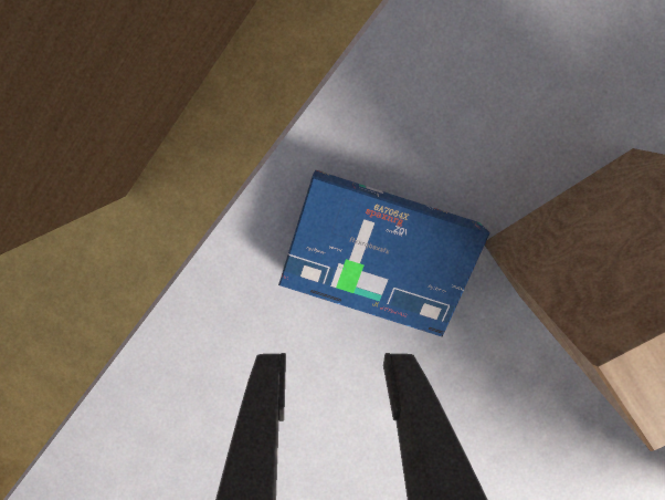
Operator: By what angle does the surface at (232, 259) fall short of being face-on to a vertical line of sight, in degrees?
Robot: 0°
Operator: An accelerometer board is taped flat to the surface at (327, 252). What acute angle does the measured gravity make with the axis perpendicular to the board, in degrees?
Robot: 0°
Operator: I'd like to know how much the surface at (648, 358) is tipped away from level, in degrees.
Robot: 0°
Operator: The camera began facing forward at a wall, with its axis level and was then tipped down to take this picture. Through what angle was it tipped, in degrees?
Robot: 71°
